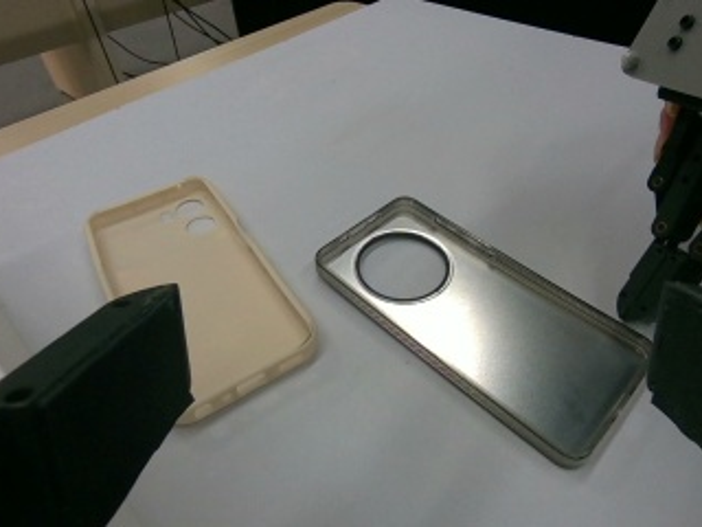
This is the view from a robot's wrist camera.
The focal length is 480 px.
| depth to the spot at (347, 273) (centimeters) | 27.7 |
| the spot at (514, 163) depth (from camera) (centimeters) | 34.8 |
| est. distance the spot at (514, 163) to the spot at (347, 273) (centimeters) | 16.4 |
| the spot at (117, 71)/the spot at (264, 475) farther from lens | spot at (117, 71) |
